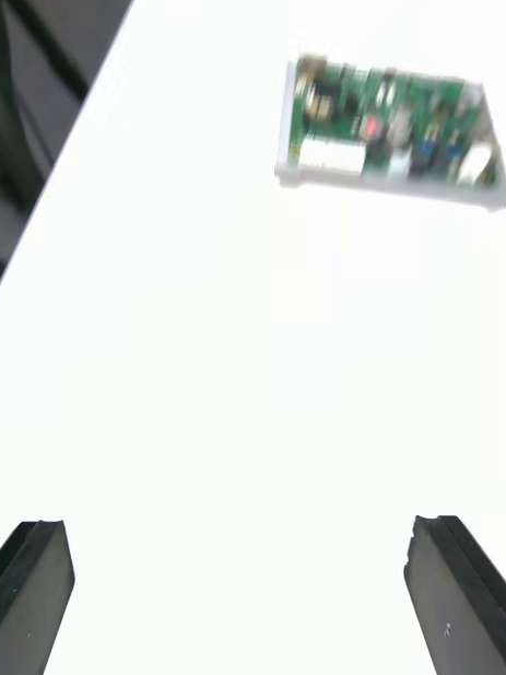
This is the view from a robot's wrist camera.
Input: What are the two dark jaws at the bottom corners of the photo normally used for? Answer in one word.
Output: Gripping
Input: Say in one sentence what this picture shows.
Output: A green circuit board in a pale tray or frame sits on a bright white surface, seen from between two gripper jaws.
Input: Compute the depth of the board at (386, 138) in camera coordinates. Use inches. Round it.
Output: ~14 inches
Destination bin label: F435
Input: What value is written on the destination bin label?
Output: The destination bin label reads F435.
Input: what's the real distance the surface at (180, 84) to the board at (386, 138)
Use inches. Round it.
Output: ~15 inches
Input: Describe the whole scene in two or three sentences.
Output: A bright white surface fills most of the view, with a blurry green circuit board in a light grey frame near the top right. Two grey and black gripper jaws reach in from the bottom corners. Beyond the surface's edge at the top left is a dark area.
